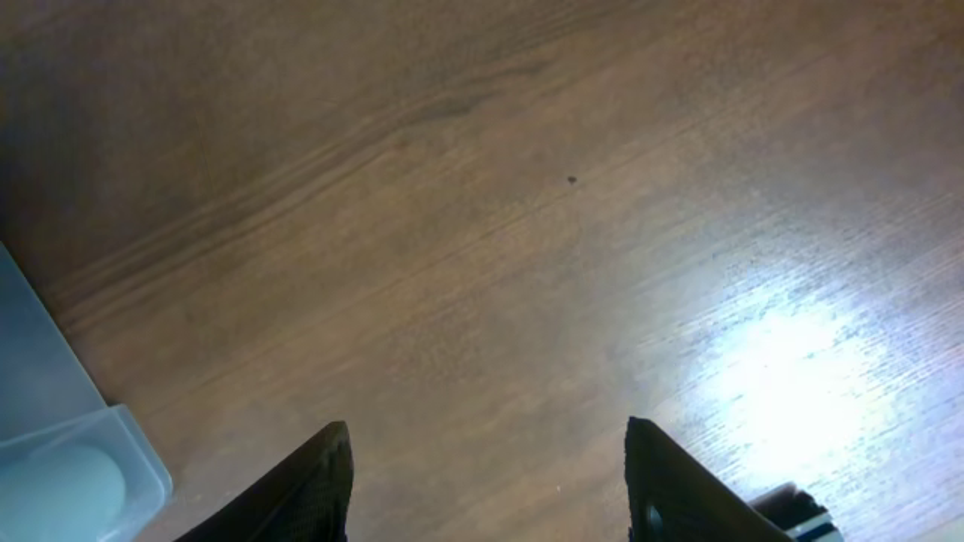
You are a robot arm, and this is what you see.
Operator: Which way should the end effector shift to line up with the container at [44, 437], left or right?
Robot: left
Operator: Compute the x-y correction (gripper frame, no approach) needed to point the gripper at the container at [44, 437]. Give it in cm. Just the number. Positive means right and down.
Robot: [-28.8, 16.4]
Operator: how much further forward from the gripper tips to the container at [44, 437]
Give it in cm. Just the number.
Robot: 17.2
